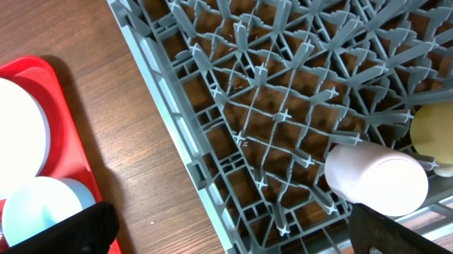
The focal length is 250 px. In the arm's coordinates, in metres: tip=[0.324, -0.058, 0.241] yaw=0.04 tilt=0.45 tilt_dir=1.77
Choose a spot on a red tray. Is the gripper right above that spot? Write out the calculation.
Red tray: pixel (29, 71)
Where the gripper would land: (244, 153)
Offset right in the picture: about -0.334 m
Offset up in the picture: about 0.119 m
Picture right, in the arm's axes = (cos(yaw), sin(yaw)) = (cos(0.04), sin(0.04)) = (0.999, 0.040)
Picture up, in the arm's axes = (-sin(yaw), cos(yaw)) = (-0.040, 0.999)
Move = offset right * picture right + offset up * picture up = -0.334 * (0.999, 0.040) + 0.119 * (-0.040, 0.999) = (-0.338, 0.106) m
New position = tip + move = (0.324, -0.058) + (-0.338, 0.106) = (-0.014, 0.048) m
Length of the move = sqrt((-0.338)^2 + 0.106^2) = 0.354 m
Lined up (within 0.02 m)? 0.354 >= 0.02, so no
